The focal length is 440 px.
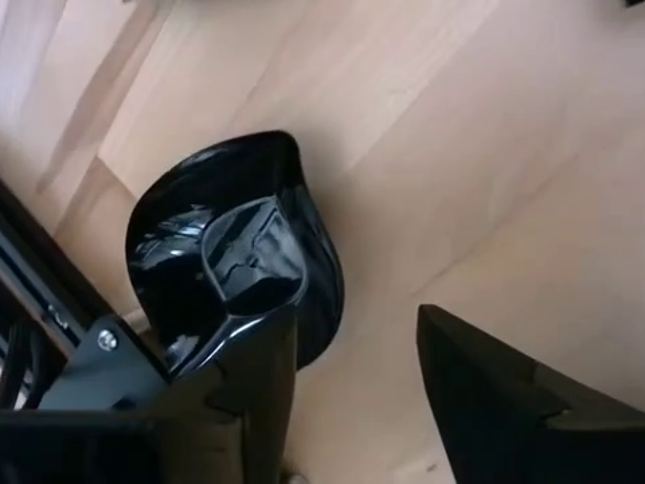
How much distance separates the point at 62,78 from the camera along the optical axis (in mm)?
193

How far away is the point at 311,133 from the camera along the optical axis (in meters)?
0.16

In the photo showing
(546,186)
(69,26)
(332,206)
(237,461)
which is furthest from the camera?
(69,26)

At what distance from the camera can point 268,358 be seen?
0.08 metres

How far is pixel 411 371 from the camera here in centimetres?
17.0

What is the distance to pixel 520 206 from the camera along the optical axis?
0.468 feet

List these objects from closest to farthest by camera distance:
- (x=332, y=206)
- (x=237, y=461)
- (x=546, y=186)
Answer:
(x=237, y=461) → (x=546, y=186) → (x=332, y=206)

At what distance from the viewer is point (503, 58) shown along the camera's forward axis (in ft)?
0.44

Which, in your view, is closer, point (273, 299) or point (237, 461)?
point (237, 461)

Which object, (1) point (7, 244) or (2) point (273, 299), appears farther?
(1) point (7, 244)

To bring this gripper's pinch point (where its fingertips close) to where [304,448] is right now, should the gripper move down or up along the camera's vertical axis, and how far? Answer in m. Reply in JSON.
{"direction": "down", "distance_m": 0.072}

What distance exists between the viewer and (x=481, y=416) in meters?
0.07

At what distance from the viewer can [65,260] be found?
0.21 m

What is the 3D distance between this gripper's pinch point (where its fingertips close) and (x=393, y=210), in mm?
60

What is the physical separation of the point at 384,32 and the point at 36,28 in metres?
0.16

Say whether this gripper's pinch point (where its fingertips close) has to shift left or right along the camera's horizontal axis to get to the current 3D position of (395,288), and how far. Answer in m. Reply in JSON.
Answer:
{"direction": "right", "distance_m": 0.022}

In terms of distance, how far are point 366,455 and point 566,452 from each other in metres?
0.15

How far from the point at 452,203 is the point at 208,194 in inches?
3.25

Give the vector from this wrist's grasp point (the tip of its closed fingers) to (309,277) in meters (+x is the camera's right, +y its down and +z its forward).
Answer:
(-0.010, -0.008, 0.033)

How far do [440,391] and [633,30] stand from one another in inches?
4.55

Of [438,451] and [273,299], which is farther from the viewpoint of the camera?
[438,451]

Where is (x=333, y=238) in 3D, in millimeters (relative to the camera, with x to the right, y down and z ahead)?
(4, -1, 166)

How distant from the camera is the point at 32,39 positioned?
19.3 centimetres

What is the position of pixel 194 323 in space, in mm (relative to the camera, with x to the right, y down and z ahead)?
(-48, 30, 159)

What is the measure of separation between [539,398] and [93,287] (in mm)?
210

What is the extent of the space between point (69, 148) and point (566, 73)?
0.20 metres

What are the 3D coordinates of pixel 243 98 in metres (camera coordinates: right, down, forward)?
(-0.030, -0.054, 0.165)
